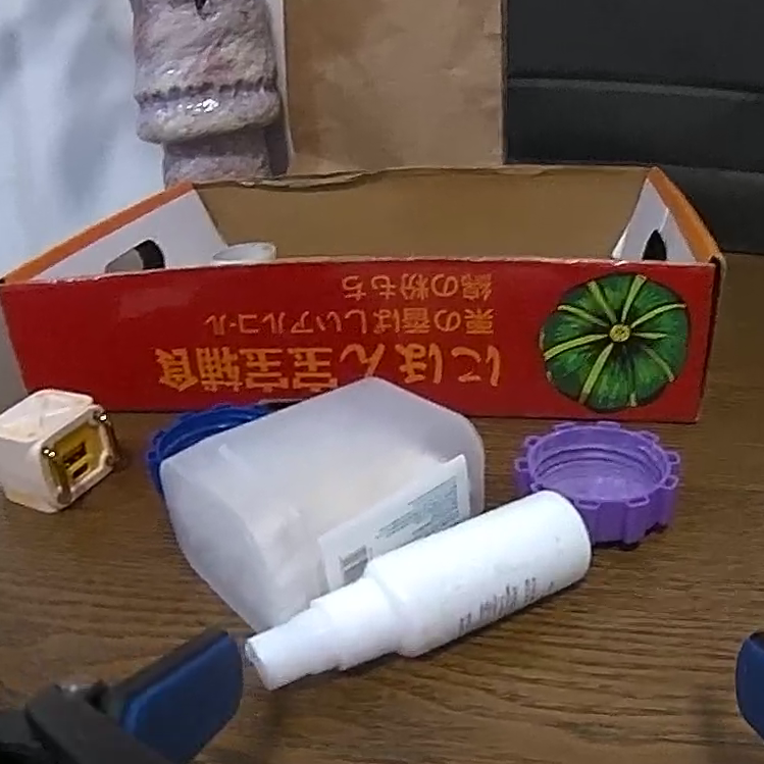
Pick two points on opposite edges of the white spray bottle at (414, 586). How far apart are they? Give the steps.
Physical size ~ 2.8 cm
Endpoints: (399, 547), (439, 646)
Apparent size = sqrt((439 - 399)**2 + (646 - 547)**2) = 107 px
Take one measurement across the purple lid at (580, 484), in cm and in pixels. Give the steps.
Physical size ~ 5.3 cm
Endpoints: (515, 484), (678, 484)
Apparent size = 678 - 515 = 163 px
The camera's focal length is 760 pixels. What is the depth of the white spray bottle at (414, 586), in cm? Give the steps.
Distance = focal length * physical size / apparent size = 760 * 2.8 / 107 = 19.9 cm
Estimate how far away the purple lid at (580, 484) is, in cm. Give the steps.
Distance = focal length * physical size / apparent size = 760 * 5.3 / 163 = 24.7 cm
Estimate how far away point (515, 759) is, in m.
0.174
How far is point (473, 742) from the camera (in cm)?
17.9
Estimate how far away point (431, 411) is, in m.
0.240
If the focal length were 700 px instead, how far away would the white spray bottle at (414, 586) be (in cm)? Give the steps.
Distance = focal length * physical size / apparent size = 700 * 2.8 / 107 = 18.3 cm
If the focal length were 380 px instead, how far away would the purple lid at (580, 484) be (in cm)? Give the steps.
Distance = focal length * physical size / apparent size = 380 * 5.3 / 163 = 12.4 cm
